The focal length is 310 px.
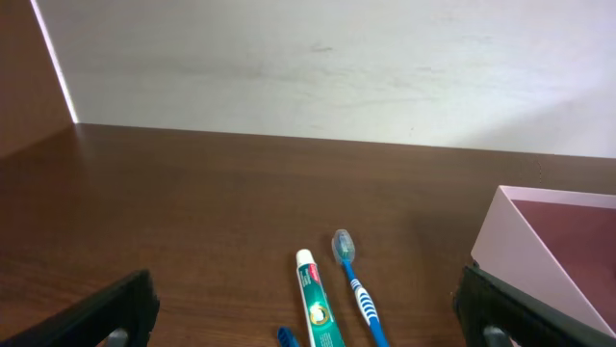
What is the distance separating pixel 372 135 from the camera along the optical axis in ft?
2.03

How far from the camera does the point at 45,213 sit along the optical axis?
39.1 cm

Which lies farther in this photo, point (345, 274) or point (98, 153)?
point (98, 153)

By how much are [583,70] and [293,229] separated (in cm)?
56.1

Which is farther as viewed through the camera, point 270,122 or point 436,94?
point 270,122

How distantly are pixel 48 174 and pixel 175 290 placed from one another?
1.122 feet

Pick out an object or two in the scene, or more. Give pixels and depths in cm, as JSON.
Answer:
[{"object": "pale wall", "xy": [327, 58], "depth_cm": 55.4}]

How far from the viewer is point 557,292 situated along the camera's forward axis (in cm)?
21.3

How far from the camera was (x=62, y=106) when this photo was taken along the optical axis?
2.059ft

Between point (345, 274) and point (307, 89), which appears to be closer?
point (345, 274)

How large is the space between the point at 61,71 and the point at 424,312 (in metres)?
0.76

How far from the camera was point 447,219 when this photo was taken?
411 millimetres

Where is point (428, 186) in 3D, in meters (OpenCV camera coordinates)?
(0.186, 0.019, 0.483)

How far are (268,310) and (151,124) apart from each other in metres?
0.52

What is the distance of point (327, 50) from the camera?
1.797 ft

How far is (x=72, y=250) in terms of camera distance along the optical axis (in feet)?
1.11

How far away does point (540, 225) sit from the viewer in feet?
1.04

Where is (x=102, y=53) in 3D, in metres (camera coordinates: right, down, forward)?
(-0.391, -0.229, 0.587)
